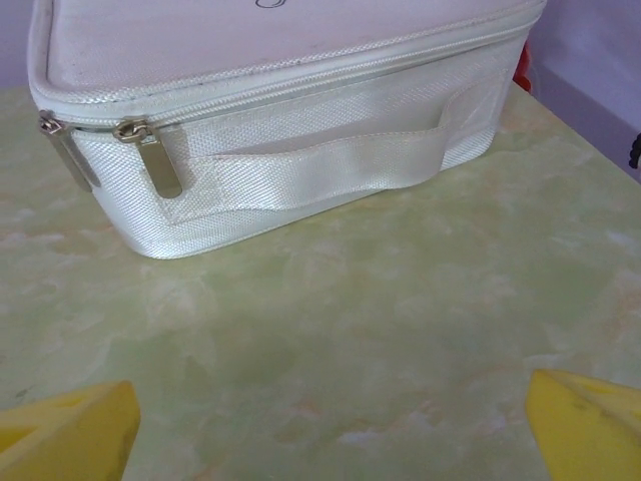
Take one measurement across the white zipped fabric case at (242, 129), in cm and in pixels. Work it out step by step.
True size: about 23.5 cm
Endpoints: (40, 129), (496, 129)
Size in pixels = 496 - 40 = 456 px
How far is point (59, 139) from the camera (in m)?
0.151
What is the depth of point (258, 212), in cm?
20.1
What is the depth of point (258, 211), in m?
0.201
